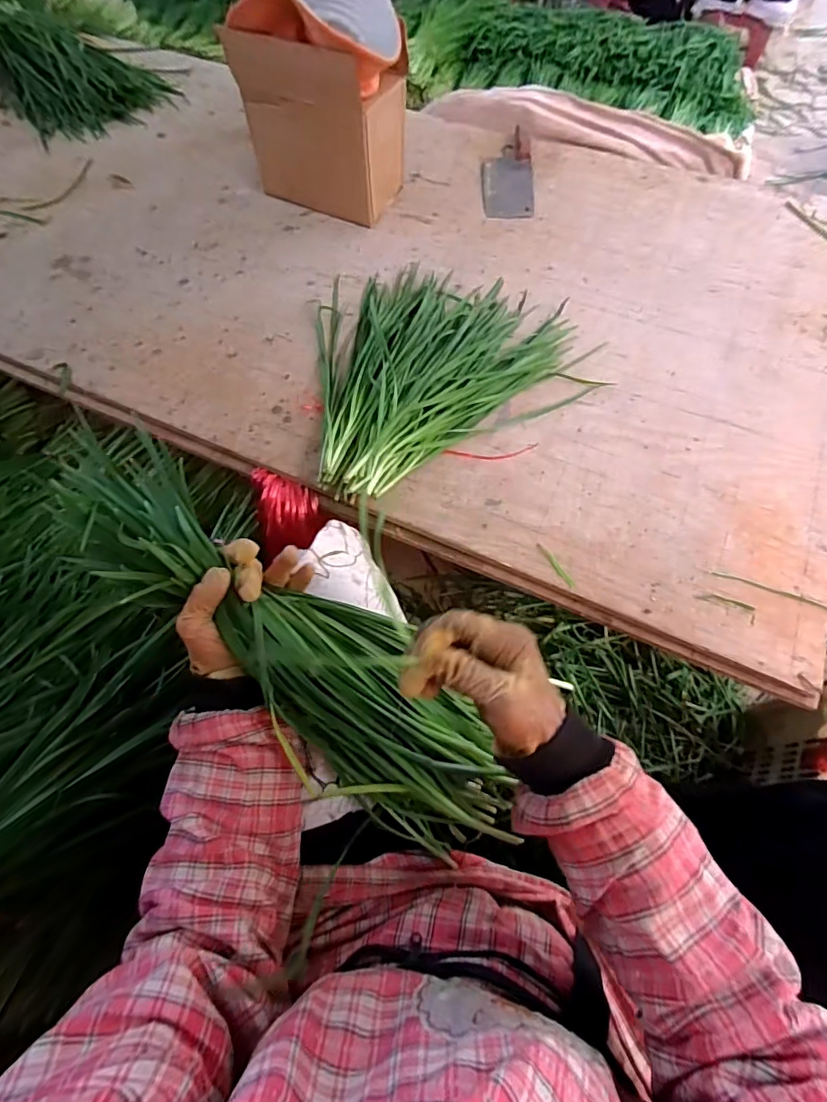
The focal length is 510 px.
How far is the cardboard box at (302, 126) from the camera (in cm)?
79.5
